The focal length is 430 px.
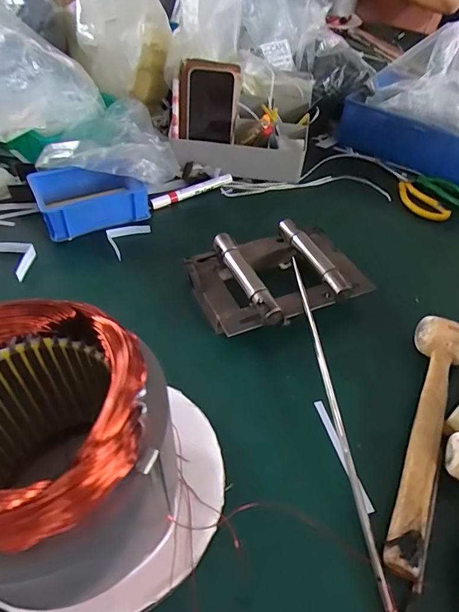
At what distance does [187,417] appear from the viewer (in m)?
0.397

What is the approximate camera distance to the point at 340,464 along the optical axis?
0.383 metres

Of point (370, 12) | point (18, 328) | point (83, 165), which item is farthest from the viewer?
point (370, 12)

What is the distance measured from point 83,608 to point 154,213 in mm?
490

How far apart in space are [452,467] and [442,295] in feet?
1.285

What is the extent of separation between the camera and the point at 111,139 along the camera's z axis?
0.629 meters

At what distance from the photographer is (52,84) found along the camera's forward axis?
61.8 cm

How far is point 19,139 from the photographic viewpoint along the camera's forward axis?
637mm

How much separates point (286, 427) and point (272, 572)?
131 millimetres

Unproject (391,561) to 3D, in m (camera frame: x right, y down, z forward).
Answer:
(0.124, 0.194, 0.326)

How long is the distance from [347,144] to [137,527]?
758mm

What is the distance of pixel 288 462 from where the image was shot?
1.312 ft

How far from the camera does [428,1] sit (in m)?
1.408

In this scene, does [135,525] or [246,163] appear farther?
[246,163]

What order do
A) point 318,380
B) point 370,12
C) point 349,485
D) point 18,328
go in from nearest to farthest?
point 18,328 → point 349,485 → point 318,380 → point 370,12

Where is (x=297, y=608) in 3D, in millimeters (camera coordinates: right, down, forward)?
(51, 224, 316)

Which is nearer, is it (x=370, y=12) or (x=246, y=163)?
(x=246, y=163)

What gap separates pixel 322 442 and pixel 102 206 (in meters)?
0.412

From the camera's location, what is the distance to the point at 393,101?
0.757 meters

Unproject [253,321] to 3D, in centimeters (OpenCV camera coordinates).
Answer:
(2.7, 1.7, 47.2)

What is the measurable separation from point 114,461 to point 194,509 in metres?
0.152

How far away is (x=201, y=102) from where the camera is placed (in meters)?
1.162

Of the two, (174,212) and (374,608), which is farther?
(174,212)
